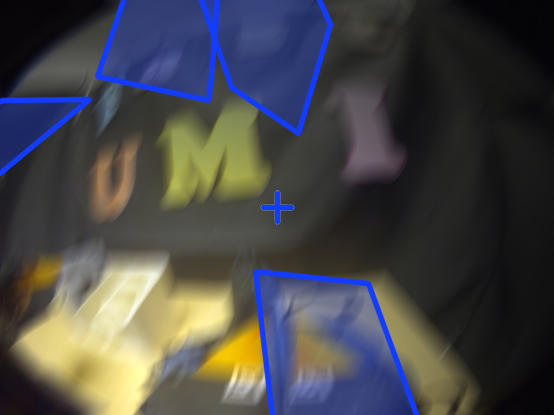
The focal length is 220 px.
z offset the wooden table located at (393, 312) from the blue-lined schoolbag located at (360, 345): 15 cm
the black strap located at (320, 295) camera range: 57 cm
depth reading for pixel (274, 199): 59 cm
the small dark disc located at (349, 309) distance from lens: 48 cm
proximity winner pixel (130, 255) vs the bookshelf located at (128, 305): the bookshelf located at (128, 305)
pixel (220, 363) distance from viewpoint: 7 cm
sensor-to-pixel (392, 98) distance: 47 cm
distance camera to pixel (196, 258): 63 cm
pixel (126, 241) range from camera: 67 cm
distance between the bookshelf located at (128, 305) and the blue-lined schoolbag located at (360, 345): 47 cm
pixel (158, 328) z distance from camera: 34 cm
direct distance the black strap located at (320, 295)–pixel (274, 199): 35 cm
